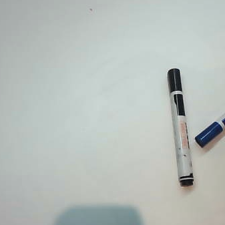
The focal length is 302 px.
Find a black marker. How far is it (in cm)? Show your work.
Pixel: (181, 127)
Edge pixels: (172, 69), (187, 186)
Size in the image = sqrt((187 - 172)^2 + (186 - 69)^2) = 118 px
Actual size ≈ 14.3 cm
Distance = focal length * actual size / size in the image = 302 * 14.3 / 118 = 36.6 cm
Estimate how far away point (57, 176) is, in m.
0.34
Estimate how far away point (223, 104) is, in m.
0.37
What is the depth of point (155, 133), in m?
0.36
